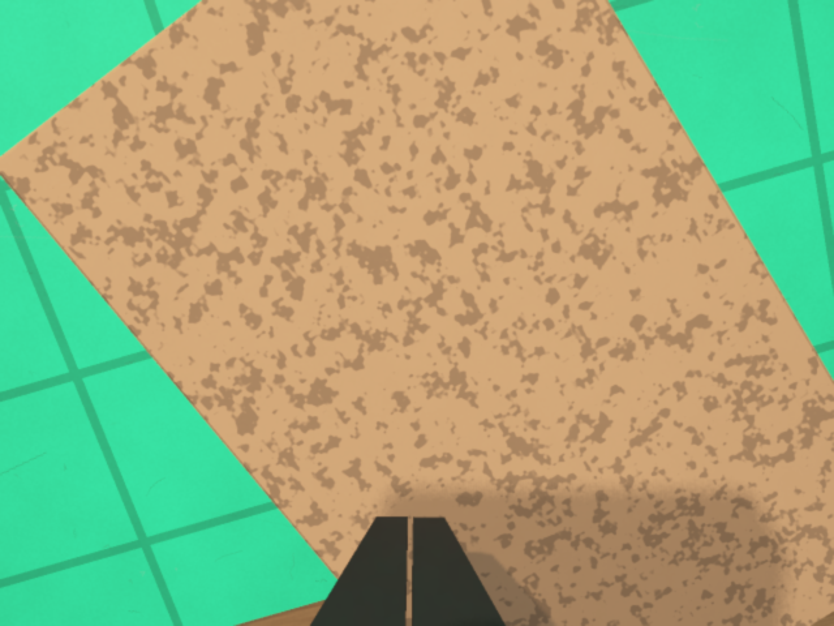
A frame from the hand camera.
(1) Measure how far the box at <459, 299> is from the gripper's fingertips. I need it in millimetres.
Solution: 43 mm.
(2) I'm trying to aim at the spot at pixel <22, 0> — tell me the sideways and up/down shift. I need it in millimetres.
Solution: Left 84 mm, up 99 mm.
(3) From the tips of the fingers, how far is it to the spot at pixel <429, 187> (millimetres)?
Solution: 62 mm.
